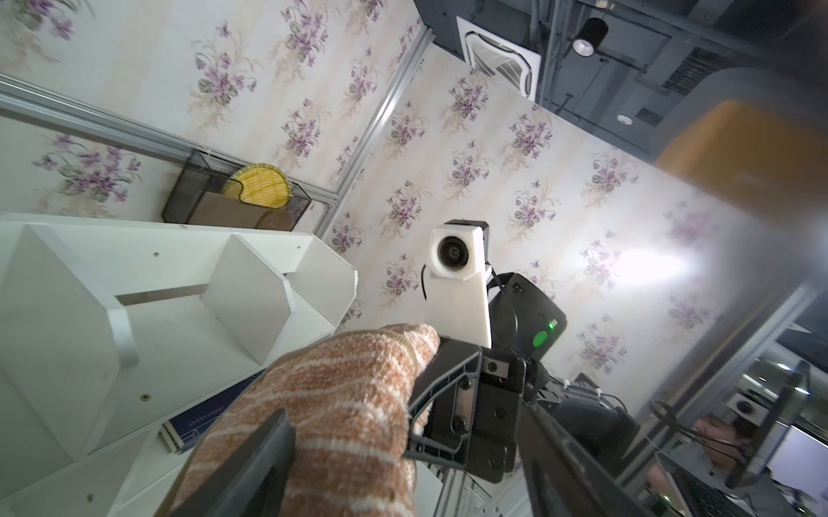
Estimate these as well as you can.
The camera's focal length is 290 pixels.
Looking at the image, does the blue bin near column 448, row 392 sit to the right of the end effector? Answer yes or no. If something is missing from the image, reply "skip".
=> skip
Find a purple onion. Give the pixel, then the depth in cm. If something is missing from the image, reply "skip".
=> skip
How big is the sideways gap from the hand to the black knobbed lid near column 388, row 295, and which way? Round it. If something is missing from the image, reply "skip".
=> skip
What's the left-right and up-down distance between where the gripper is pointing and the blue book near column 197, row 421? Round it. If something is missing from the image, reply "skip".
=> Left: 27 centimeters, down: 25 centimeters.
